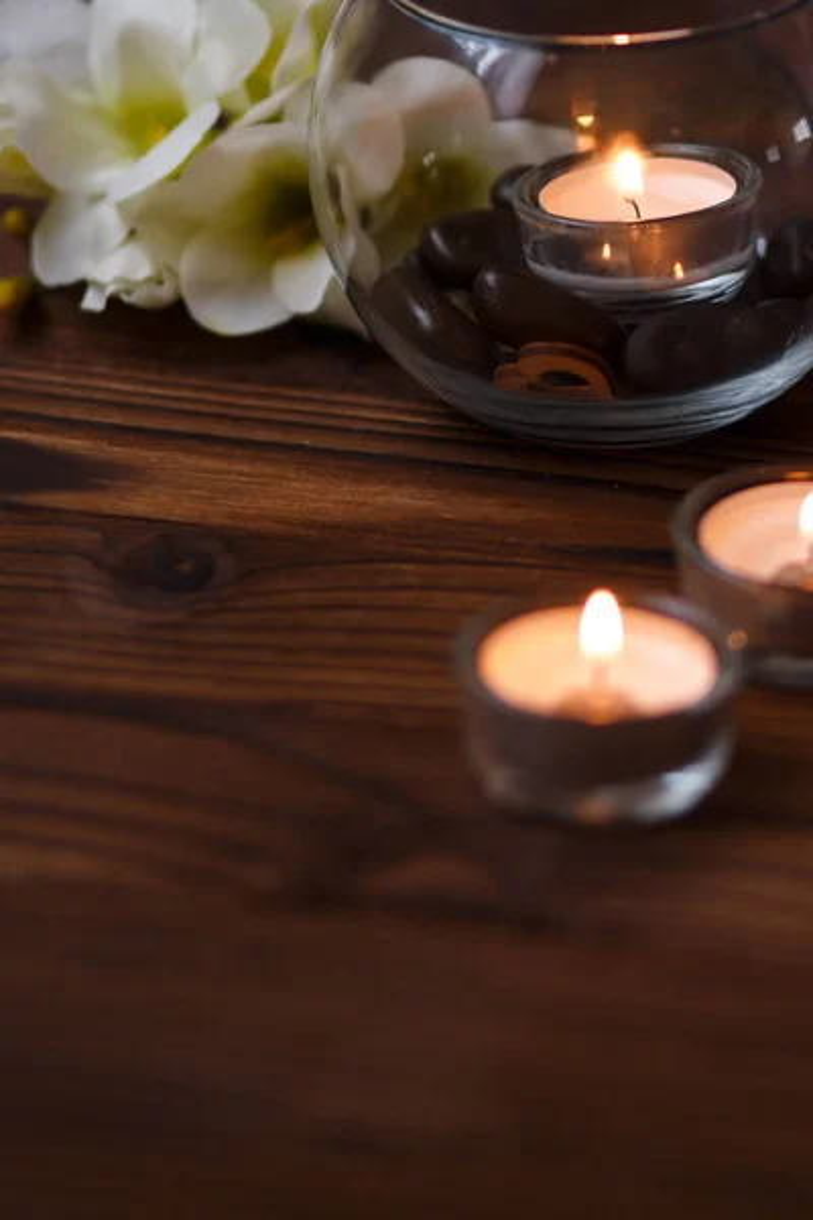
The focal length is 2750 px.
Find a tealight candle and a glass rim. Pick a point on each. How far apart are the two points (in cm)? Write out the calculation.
Tealight candle: pixel (598, 708), depth ≈ 43.5 cm
Glass rim: pixel (647, 604), depth ≈ 45.2 cm
Gap across the image ≈ 1.9 cm
Depth gap = 45.2 - 43.5 = 1.7 cm
Straight-line distance = √(gap across the image² + depth gap²) = √(1.9² + 1.7²) = 2.5 cm
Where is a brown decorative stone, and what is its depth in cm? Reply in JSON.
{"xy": [704, 346], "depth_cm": 50.9}
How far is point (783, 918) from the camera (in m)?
0.417
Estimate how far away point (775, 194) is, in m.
0.533
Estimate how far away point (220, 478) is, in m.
0.539
